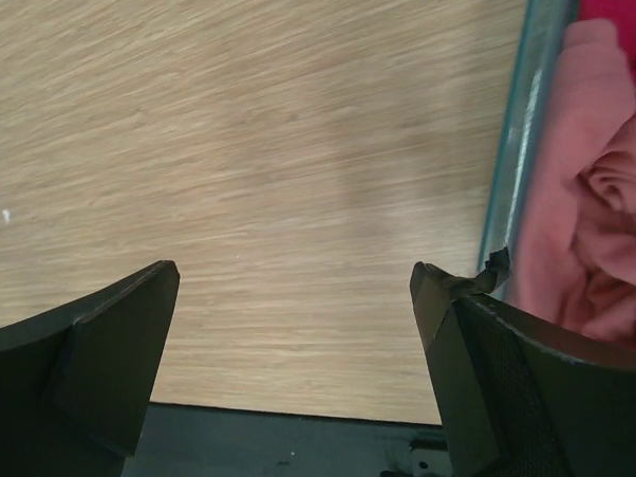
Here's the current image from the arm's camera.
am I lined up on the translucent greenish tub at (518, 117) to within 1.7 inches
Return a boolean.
false
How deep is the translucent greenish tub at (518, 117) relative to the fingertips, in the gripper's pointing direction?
2.5 inches
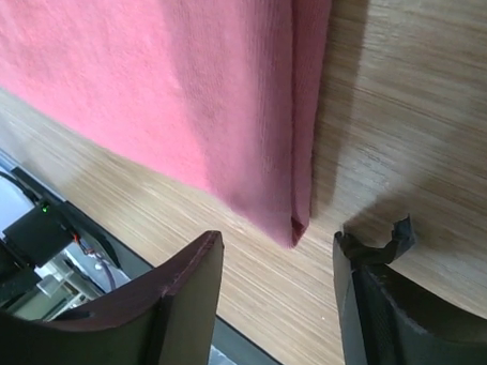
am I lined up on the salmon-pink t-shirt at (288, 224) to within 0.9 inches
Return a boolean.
true
